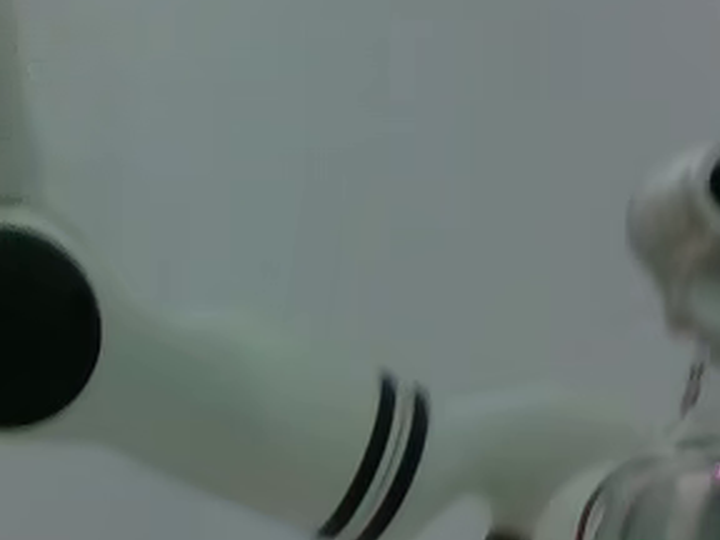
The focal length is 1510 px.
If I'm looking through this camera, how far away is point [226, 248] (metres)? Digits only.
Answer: 0.777
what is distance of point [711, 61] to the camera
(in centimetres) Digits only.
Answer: 76.4
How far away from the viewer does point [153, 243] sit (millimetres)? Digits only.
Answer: 778
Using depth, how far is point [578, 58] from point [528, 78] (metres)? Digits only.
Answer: 0.026
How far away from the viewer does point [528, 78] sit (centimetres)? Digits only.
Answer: 76.7
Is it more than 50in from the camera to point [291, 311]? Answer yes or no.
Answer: No.
